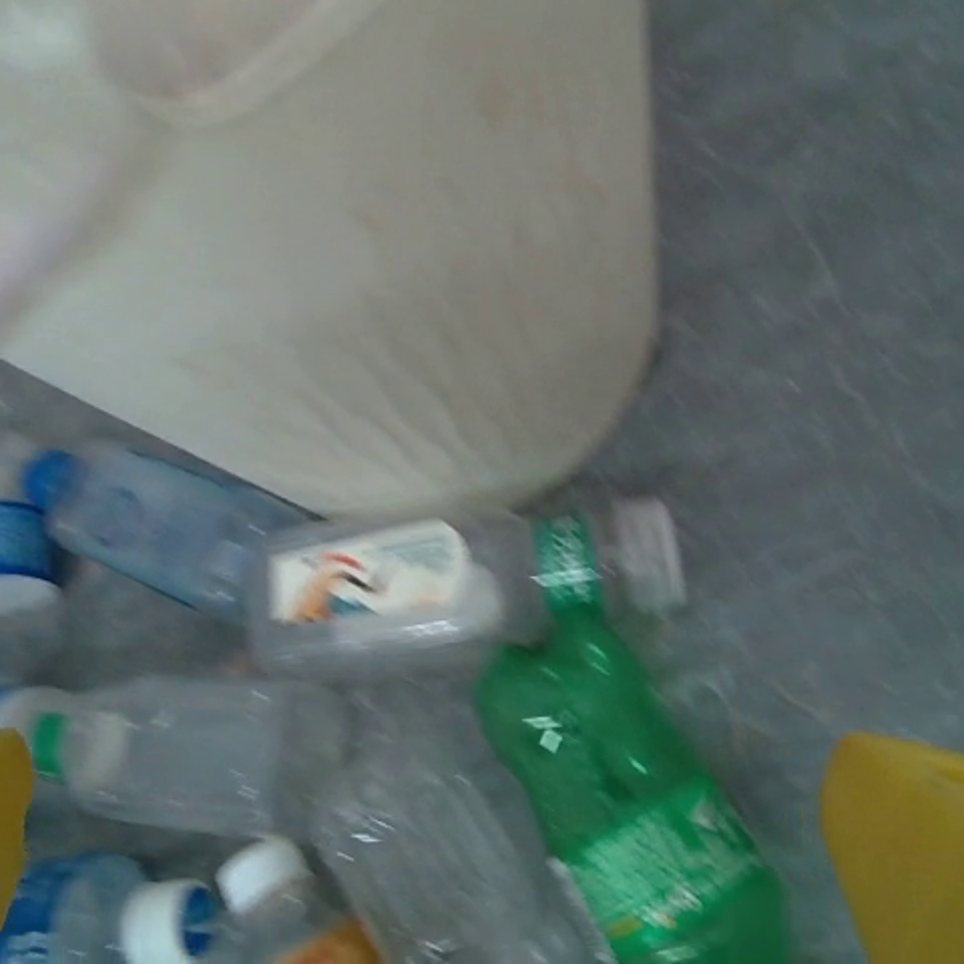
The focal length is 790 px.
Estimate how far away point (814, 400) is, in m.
0.32
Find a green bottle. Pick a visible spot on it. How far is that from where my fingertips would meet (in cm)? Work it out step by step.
Where the fingertips would meet: at (429, 770), depth: about 9.3 cm
Green bottle: at (629, 806), depth: about 23.6 cm
Forward = object depth - fingertip depth = 23.6 - 9.3 = 14.3 cm
Right of the fingertips: about 6.1 cm
Down from the fingertips: about 6.5 cm
Distance = sqrt(forward^2 + right^2 + down^2) = sqrt(14.3^2 + 6.1^2 + 6.5^2) = 16.9 cm
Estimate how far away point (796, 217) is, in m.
0.35
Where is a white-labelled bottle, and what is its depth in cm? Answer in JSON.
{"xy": [380, 583], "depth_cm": 29.1}
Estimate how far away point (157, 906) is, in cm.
29.5
